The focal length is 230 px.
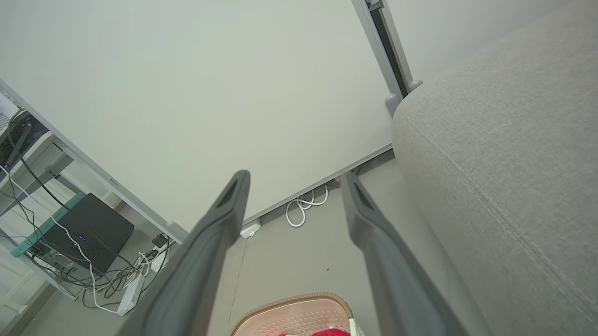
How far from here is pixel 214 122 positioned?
708 millimetres

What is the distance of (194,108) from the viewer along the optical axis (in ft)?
2.23

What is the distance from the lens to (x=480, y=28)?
0.59 meters

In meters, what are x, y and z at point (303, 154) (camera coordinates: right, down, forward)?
(0.022, -0.042, 0.782)

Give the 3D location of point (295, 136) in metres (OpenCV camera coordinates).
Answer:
(-0.004, -0.099, 0.745)

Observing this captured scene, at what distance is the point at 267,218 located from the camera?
99.5 cm

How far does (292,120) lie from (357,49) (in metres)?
0.27

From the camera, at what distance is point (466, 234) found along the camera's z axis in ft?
0.79

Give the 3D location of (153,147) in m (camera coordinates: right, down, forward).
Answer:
(-0.471, -0.065, 0.743)

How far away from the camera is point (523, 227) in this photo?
7.04 inches

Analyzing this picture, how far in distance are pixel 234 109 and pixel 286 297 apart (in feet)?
1.88

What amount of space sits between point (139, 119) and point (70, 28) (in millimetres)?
275

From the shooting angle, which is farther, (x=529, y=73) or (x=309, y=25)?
(x=309, y=25)

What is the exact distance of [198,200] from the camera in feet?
2.84

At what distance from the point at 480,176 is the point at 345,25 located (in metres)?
0.52

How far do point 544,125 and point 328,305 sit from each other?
0.42 meters

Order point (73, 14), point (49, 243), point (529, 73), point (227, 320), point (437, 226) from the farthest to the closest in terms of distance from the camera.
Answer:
point (49, 243) → point (227, 320) → point (73, 14) → point (437, 226) → point (529, 73)

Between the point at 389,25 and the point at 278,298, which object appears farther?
the point at 278,298

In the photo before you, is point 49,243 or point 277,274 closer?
point 277,274

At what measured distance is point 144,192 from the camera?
83.7 cm

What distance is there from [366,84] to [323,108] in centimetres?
14.4

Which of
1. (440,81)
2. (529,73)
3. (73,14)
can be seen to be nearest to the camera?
(529,73)

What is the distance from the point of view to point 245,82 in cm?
64.9
